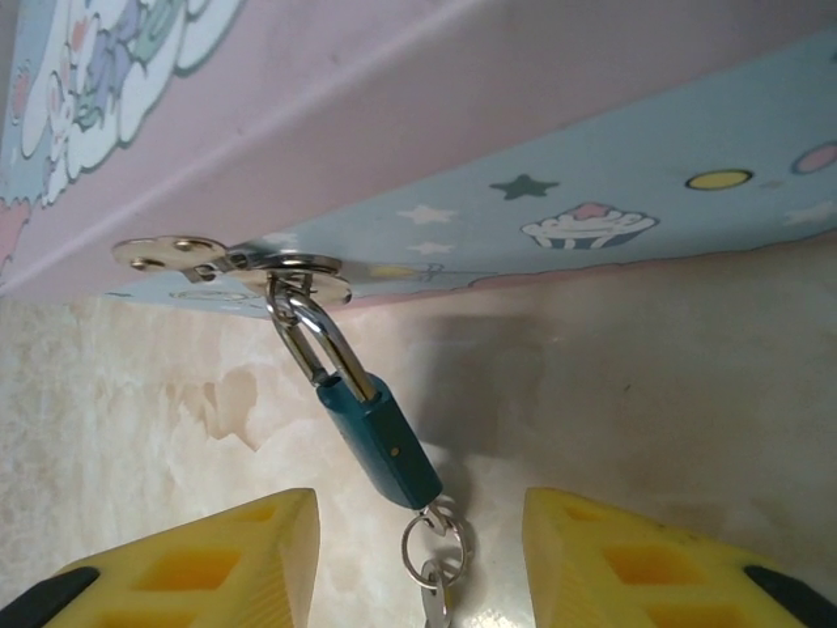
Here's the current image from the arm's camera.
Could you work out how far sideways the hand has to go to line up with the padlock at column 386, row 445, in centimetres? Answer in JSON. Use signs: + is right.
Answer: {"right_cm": -0.7}
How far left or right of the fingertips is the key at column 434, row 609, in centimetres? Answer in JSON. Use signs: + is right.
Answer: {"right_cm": 0.3}
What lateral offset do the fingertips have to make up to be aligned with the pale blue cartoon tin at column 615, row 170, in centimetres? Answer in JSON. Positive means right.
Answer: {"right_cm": 2.0}
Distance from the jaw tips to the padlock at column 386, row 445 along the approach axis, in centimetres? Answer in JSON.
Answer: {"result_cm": 0.8}
